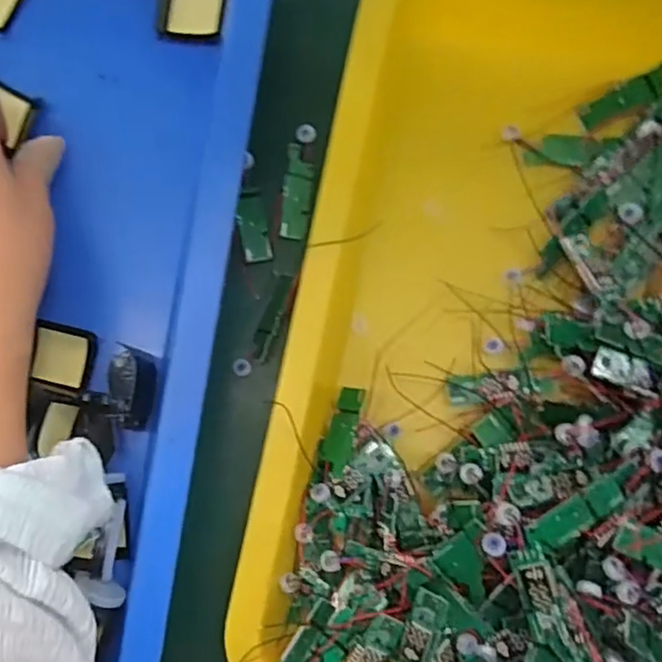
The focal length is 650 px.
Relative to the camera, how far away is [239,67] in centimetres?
28.0

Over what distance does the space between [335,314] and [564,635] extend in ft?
0.489

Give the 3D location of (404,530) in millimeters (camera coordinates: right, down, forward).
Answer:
(29, 84, 272)

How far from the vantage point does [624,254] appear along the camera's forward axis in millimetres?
304

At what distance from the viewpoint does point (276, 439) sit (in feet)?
0.868

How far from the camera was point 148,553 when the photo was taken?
0.251 m

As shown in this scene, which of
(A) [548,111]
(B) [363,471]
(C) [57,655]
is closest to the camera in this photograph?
(C) [57,655]

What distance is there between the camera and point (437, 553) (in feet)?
0.822

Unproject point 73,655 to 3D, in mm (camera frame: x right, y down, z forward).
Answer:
(-99, 125, 226)

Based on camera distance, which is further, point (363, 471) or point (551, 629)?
point (363, 471)

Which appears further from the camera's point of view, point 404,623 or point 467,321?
point 467,321

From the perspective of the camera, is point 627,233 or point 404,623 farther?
point 627,233

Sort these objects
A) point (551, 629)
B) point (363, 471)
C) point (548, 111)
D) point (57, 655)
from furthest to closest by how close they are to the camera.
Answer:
point (548, 111) → point (363, 471) → point (551, 629) → point (57, 655)

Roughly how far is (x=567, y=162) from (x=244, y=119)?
5.55 inches

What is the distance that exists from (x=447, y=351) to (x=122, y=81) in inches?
7.93

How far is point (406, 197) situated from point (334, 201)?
4.1cm

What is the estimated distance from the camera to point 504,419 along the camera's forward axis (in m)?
0.284

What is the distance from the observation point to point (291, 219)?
1.016 feet

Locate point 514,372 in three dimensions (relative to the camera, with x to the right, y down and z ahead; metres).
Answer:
(0.074, 0.019, 0.288)

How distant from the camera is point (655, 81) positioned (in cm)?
31.7

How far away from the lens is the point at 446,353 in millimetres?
299

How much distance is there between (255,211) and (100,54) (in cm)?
11.2

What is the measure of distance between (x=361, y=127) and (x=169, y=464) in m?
0.161
